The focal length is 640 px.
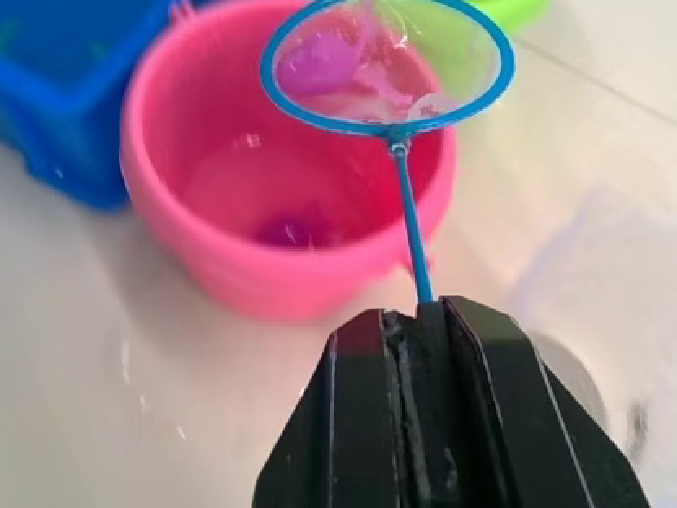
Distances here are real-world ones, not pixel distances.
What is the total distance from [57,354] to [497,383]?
9.56 inches

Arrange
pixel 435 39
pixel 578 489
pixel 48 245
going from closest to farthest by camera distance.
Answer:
1. pixel 578 489
2. pixel 435 39
3. pixel 48 245

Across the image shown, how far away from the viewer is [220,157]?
286 mm

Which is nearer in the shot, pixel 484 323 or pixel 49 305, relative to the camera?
pixel 484 323

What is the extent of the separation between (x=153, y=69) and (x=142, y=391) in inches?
5.07

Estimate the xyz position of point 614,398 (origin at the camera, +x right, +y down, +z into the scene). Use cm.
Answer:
(12.6, 6.6, 28.1)

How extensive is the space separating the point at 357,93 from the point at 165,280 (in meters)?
0.13

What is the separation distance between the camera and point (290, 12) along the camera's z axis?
0.779 feet

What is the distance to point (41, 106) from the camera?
0.721ft

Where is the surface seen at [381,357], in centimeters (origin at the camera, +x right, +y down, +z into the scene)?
(0.5, 1.2, 7.1)

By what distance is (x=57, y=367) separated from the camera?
0.871ft

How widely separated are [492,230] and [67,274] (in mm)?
191

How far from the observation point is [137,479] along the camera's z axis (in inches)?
9.86

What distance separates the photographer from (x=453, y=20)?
0.665ft

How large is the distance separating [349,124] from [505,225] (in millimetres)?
148

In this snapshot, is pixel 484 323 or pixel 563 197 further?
pixel 563 197

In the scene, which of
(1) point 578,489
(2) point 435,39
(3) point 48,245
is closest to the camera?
(1) point 578,489

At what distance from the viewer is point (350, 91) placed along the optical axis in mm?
196

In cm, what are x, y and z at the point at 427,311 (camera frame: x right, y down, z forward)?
(1.2, 0.8, 8.5)

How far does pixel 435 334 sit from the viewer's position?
3.18 inches

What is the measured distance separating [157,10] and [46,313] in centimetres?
13.2

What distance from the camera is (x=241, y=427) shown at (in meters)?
0.27
